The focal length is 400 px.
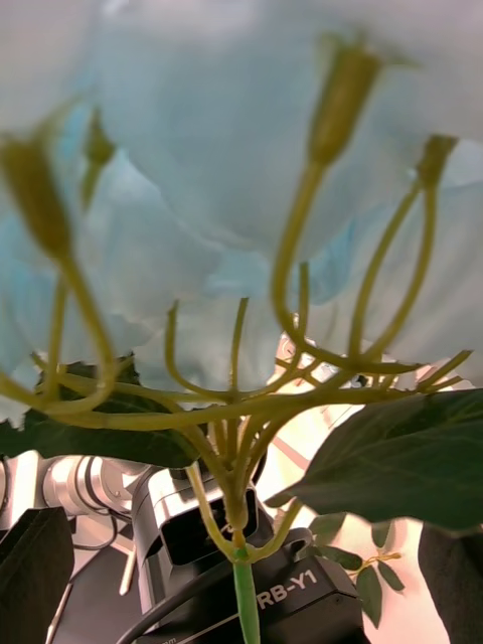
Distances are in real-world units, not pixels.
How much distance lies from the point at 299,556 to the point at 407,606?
30.3cm

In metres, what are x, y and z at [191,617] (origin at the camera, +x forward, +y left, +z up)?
(0.172, 0.020, -0.129)

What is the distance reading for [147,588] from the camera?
0.21 metres

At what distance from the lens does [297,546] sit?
20.0 cm

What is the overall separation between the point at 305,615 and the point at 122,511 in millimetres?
252

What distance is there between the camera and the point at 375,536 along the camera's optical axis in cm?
46.2

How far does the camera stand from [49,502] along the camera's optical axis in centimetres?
41.9

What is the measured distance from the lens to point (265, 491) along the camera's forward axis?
709mm

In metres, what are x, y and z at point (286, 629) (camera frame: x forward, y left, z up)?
(0.168, -0.021, -0.131)

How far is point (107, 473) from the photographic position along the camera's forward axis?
0.37 metres

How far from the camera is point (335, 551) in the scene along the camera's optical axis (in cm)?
48.2

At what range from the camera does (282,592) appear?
17.8 cm

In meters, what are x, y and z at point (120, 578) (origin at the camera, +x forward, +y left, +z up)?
(2.687, 0.797, -1.751)

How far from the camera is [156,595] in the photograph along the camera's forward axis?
0.20m
